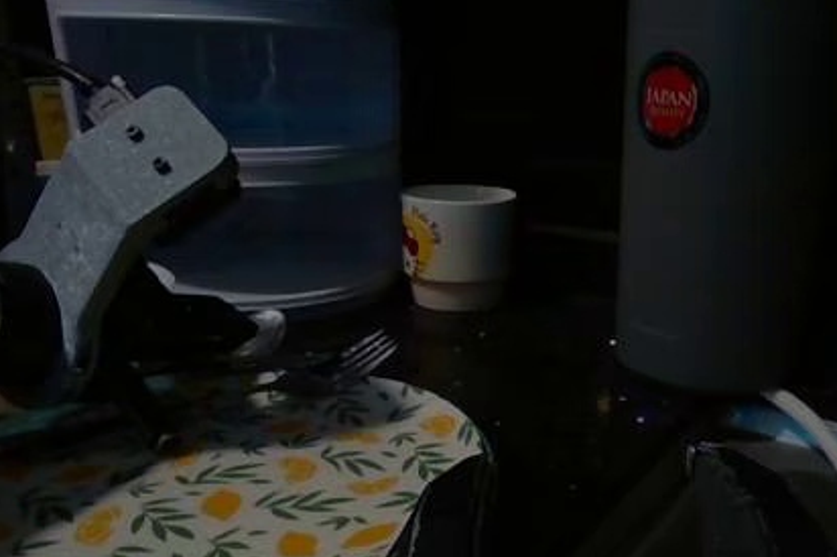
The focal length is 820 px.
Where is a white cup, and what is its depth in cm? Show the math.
Pixel: (458, 224)
Edge pixels: (403, 248), (510, 248)
Size in the image = 510 − 403 = 107 px
Actual size ≈ 7.7 cm
Distance from the camera = focal length × actual size ÷ size in the image = 820 × 7.7 ÷ 107 = 59.0 cm
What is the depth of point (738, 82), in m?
0.425
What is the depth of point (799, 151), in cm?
43.4
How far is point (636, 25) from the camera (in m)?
0.448
